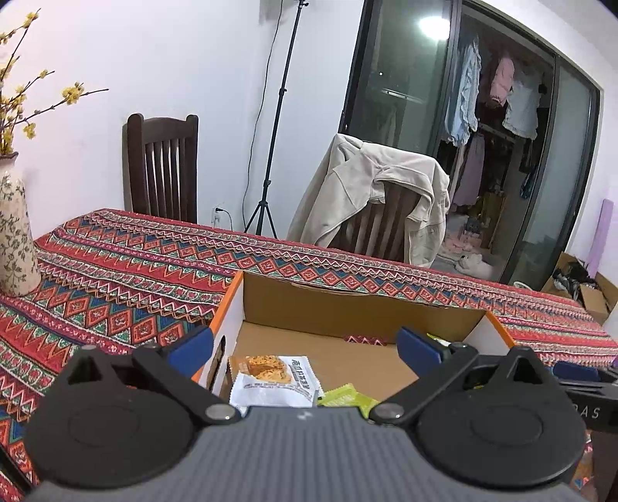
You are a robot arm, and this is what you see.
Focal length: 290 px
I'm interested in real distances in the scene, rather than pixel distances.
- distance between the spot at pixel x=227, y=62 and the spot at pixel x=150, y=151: 657 mm.
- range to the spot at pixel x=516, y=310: 491 mm.
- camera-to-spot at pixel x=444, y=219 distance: 1077 mm.
